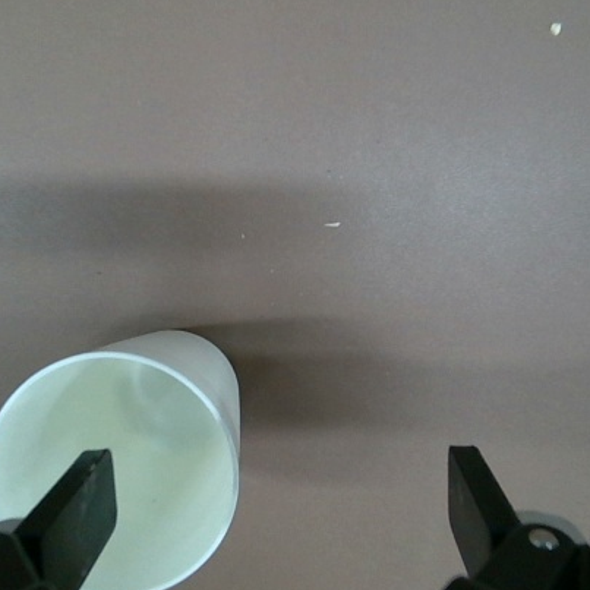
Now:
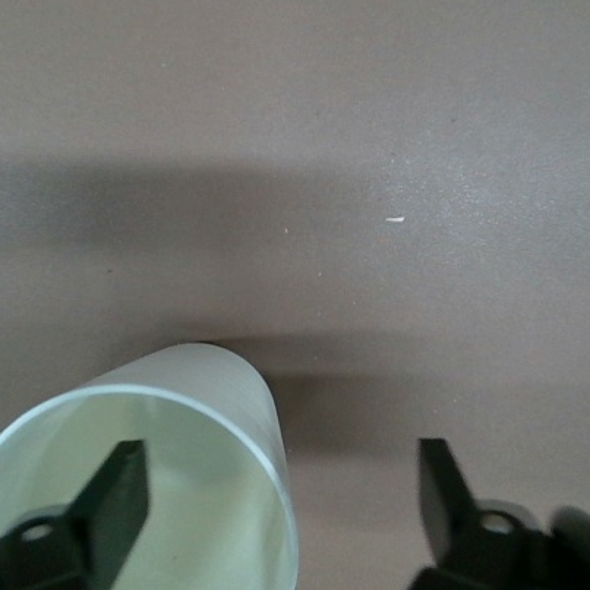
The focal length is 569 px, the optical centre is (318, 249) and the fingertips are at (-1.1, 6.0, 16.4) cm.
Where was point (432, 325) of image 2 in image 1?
[367, 311]
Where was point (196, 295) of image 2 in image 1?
[171, 290]
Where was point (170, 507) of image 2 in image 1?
[151, 463]
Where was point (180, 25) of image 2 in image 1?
[152, 70]
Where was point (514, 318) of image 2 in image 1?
[435, 303]
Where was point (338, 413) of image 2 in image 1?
[292, 386]
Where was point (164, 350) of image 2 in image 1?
[145, 336]
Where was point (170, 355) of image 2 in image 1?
[150, 339]
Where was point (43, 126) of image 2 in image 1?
[41, 155]
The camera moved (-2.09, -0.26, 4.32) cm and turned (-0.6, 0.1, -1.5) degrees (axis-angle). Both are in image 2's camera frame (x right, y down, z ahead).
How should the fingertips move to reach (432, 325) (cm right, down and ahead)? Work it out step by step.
In image 1: (367, 311)
Lens distortion: small
With the camera's turn undone = (367, 311) rotated by (0.6, -0.1, 1.5) degrees = (364, 306)
Disparity in x = 364 - 432 = -68 px
Pixels from centre = 364 - 318 = 46 px
Depth = (focal length × move right - pixels from centre × move ahead) / disparity = (569 × (-2.09) - 46 × 4.32) / (-68) = (-1189.21 - 198.72) / (-68) = -1387.93 / (-68) = 20.4 cm
Right of the camera = (x - centre x) × depth / focal length = (432 - 318) × 20.4 / 569 = 4.1 cm
Down from the camera = (y - centre y) × depth / focal length = (325 - 249) × 20.4 / 569 = 2.7 cm
Offset = (right, down, depth) - fingertips = (4.1, 2.7, 20.4) - (-1.1, 6.0, 16.4) = (5.2, -3.3, 4.0) cm
If I closed now, would that point be between the fingertips? no
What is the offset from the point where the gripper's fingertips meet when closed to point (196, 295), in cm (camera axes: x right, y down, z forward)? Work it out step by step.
In image 1: (171, 290)
Lens distortion: small
With the camera's turn undone = (171, 290) rotated by (0.6, -0.1, 1.5) degrees = (169, 280)
Disparity in x = 169 - 196 = -27 px
Pixels from centre = 169 - 318 = -149 px
Depth = (focal length × move right - pixels from centre × move ahead) / disparity = (569 × (-2.09) - (-149) × 4.32) / (-27) = (-1189.21 - (-643.68)) / (-27) = -545.53 / (-27) = 20.2 cm
Right of the camera = (x - centre x) × depth / focal length = (196 - 318) × 20.2 / 569 = -4.3 cm
Down from the camera = (y - centre y) × depth / focal length = (295 - 249) × 20.2 / 569 = 1.6 cm
Offset = (right, down, depth) - fingertips = (-4.3, 1.6, 20.2) - (-1.1, 6.0, 16.4) = (-3.2, -4.4, 3.8) cm
If I closed now, would that point be between the fingertips? no
